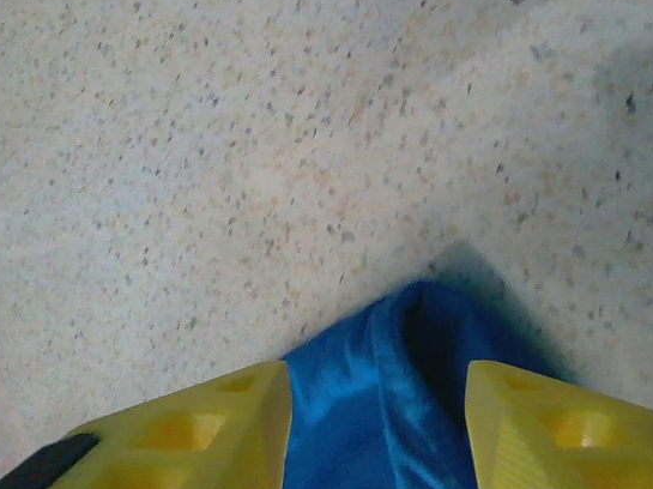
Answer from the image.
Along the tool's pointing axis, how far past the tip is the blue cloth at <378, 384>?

To be level with the blue cloth at <378, 384>, the gripper must still advance 3.9 centimeters.

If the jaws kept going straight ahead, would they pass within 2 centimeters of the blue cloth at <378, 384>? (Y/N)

N.

